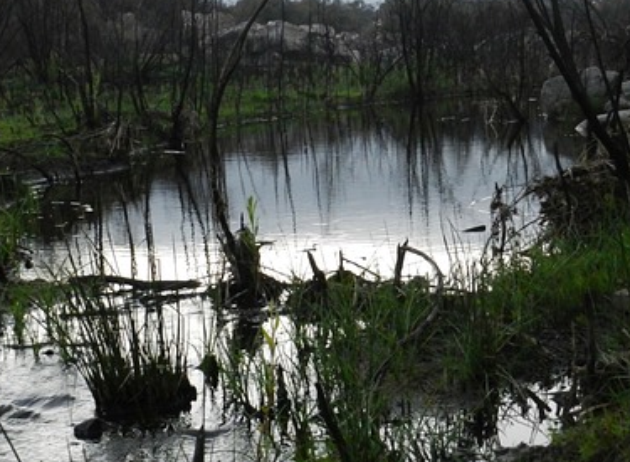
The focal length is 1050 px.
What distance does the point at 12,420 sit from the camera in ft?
12.5

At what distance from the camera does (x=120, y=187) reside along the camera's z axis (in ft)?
34.1

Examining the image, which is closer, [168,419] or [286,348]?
[168,419]

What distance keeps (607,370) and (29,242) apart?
4.96 m

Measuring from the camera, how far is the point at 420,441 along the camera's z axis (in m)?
3.04

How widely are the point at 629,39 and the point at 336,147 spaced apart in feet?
14.8

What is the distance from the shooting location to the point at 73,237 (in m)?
7.70

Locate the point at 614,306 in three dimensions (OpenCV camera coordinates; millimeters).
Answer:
(1113, 280, 3943)

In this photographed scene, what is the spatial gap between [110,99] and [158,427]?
44.7ft

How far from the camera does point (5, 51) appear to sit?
78.0ft

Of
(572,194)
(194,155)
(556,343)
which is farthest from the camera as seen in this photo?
(194,155)

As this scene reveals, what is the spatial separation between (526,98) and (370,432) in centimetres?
1754

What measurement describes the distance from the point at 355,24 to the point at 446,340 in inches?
1838

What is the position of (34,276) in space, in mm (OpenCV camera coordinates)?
(-1676, 270, 6277)

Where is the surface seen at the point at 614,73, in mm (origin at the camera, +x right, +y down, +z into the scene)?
(5001, -2642, 17537)

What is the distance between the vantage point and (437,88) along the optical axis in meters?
23.1

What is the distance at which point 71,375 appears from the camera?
14.1 feet

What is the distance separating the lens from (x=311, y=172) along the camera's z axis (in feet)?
36.8

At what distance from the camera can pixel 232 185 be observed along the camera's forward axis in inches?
414

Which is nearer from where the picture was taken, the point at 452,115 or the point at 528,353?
the point at 528,353

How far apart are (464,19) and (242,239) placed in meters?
20.2

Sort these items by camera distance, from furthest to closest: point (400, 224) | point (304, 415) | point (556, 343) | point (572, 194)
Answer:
point (400, 224), point (572, 194), point (556, 343), point (304, 415)

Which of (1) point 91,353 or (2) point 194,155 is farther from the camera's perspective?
(2) point 194,155
